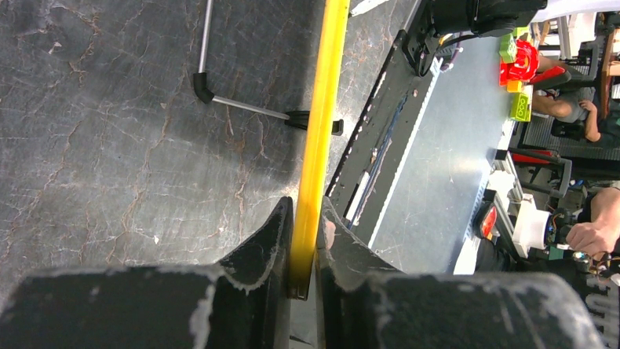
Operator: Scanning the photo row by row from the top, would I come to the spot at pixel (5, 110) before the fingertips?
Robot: Yes
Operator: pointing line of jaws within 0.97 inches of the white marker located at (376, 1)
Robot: No
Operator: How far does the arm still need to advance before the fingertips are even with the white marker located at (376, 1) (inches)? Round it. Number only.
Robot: 7
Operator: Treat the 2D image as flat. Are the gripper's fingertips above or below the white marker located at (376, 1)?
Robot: Below
